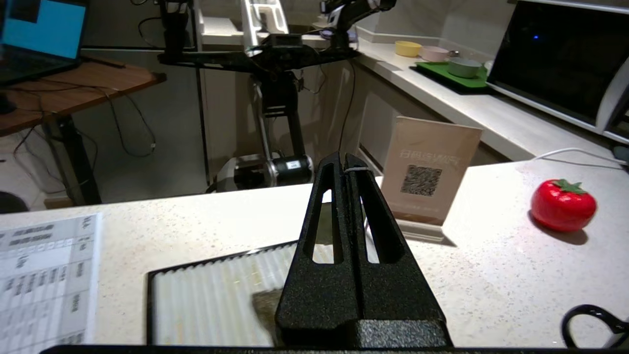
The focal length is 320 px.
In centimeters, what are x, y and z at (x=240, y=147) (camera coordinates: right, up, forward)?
(-42.9, 21.1, 182.1)

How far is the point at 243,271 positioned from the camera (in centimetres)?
17.6

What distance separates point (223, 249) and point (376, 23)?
1.528m

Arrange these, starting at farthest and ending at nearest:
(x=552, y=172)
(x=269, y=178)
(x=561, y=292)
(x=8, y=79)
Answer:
(x=269, y=178) → (x=8, y=79) → (x=552, y=172) → (x=561, y=292)

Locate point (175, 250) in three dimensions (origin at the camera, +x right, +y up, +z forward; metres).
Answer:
(-0.167, -0.079, 0.377)

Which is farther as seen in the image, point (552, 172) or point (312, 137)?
point (312, 137)

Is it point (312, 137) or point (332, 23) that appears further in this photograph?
point (312, 137)

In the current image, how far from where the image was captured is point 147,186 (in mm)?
1731

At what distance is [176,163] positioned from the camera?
5.642 feet

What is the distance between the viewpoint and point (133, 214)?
420 millimetres

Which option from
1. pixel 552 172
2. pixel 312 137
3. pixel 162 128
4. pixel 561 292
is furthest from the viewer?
pixel 312 137

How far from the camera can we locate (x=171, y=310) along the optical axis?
0.150m

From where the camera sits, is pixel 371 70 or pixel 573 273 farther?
pixel 371 70

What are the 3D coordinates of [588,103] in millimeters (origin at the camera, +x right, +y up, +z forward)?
(678, 202, 784)

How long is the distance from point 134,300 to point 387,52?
4.738 feet

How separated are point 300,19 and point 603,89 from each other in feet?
5.440

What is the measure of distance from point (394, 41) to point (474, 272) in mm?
1501

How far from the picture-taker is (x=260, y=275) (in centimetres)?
17.4

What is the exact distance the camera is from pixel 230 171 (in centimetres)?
159.4

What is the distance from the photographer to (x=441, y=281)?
383mm

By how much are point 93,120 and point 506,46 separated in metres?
1.692

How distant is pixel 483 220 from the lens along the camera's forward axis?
49.2 cm

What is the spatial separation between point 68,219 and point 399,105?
1.072 m
